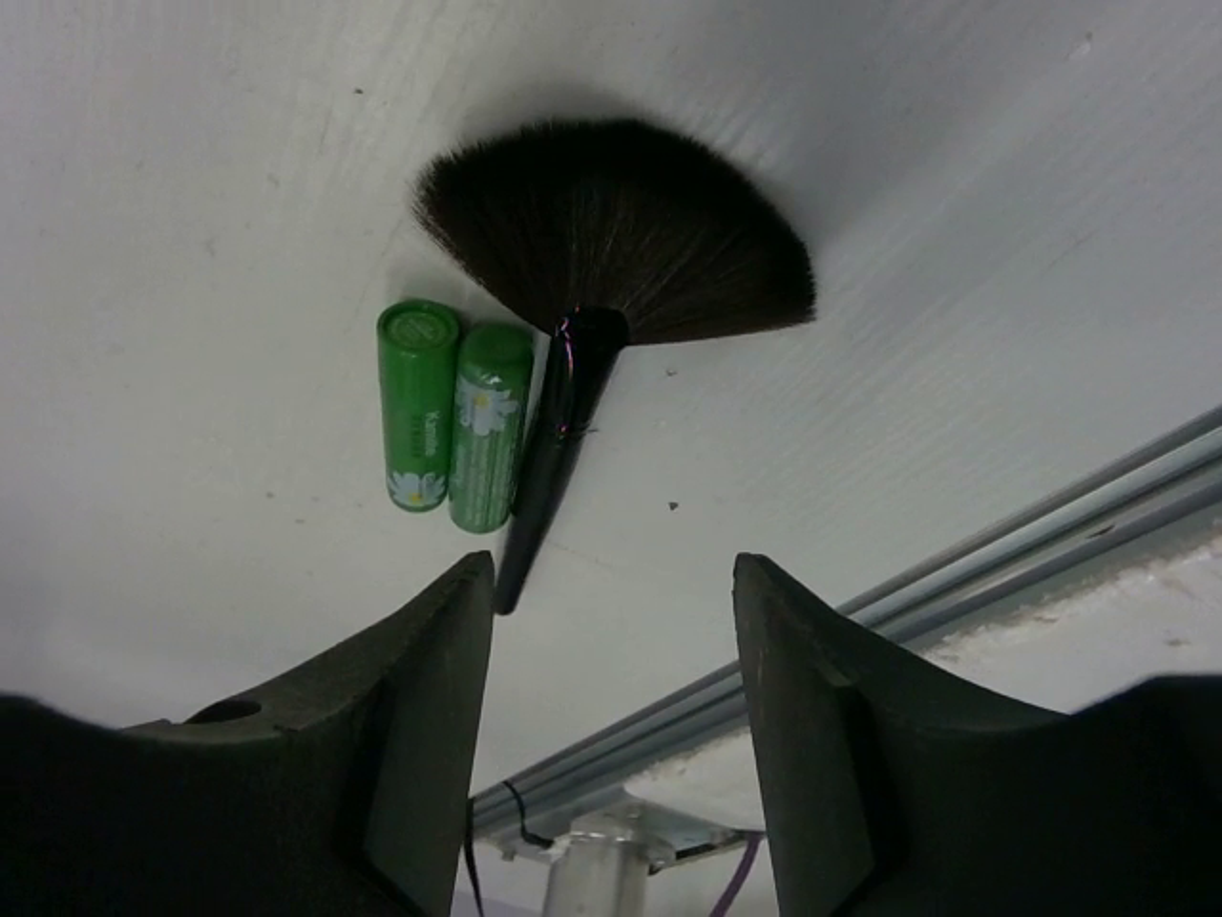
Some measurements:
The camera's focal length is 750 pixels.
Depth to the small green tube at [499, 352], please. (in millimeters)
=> 177 mm
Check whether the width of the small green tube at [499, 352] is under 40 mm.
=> yes
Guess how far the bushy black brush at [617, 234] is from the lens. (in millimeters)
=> 148 mm
